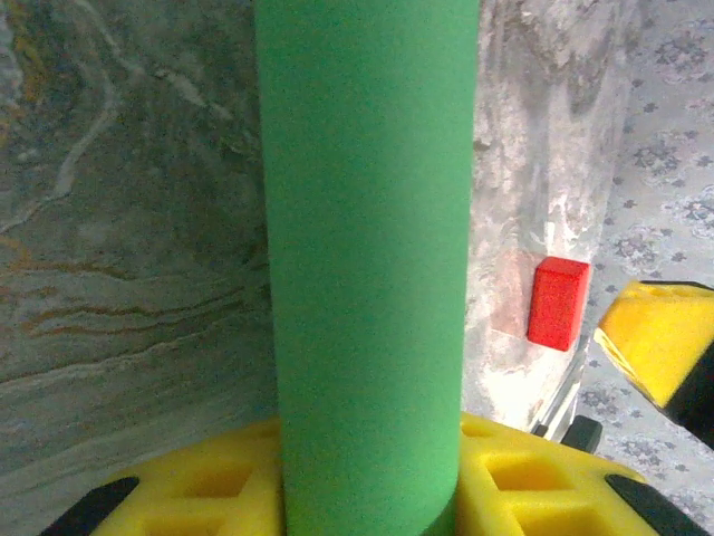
Order the paper at [368, 258] and the surface at [241, 304] by distance to the camera: which is closest? -> The paper at [368, 258].
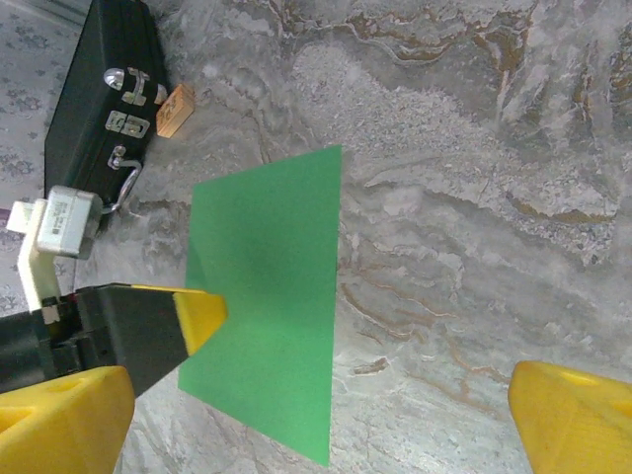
Order the surface at [80, 149] and the surface at [582, 459] by distance to the camera: which is closest? -> The surface at [582, 459].
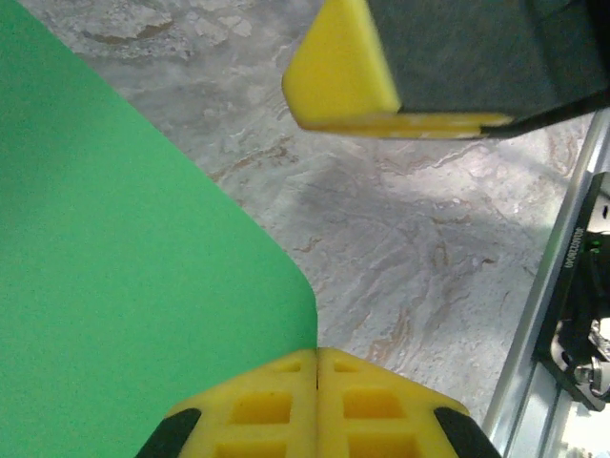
Order the surface at [447, 37] and the green paper sheet at [124, 267] by distance to the camera: which is closest? -> The surface at [447, 37].
